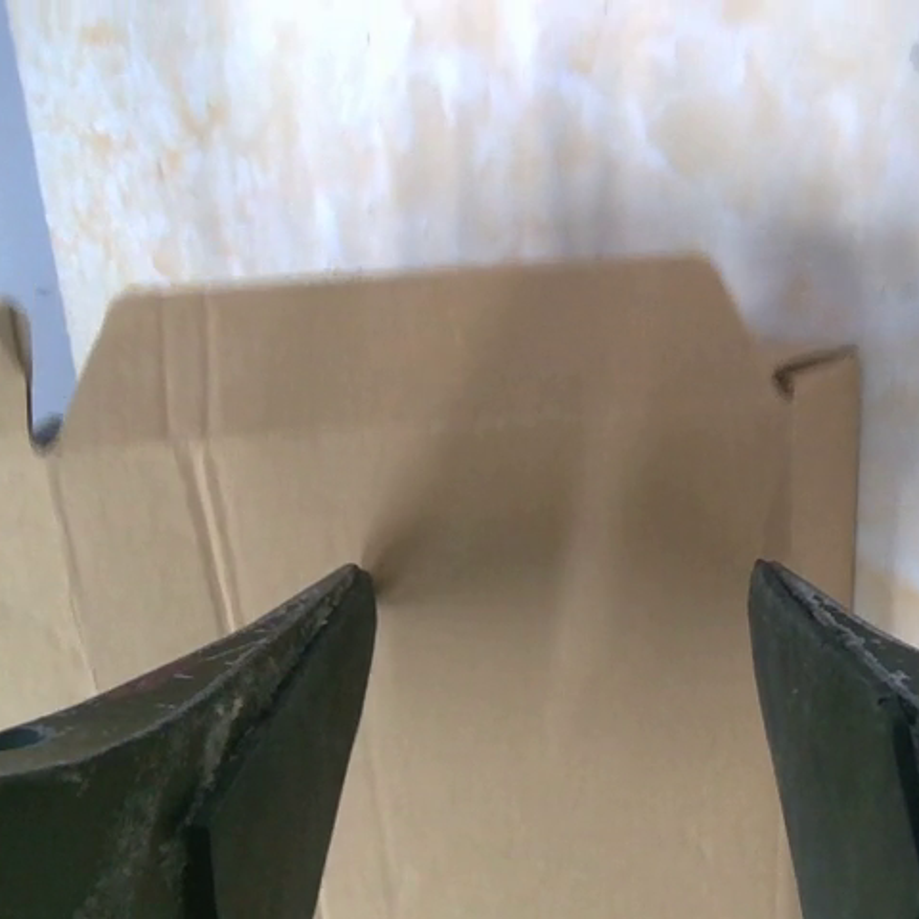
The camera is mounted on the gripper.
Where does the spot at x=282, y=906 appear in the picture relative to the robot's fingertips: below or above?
below
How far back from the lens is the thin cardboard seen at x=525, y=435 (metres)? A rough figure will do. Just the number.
0.14
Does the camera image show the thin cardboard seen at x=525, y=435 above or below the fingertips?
above
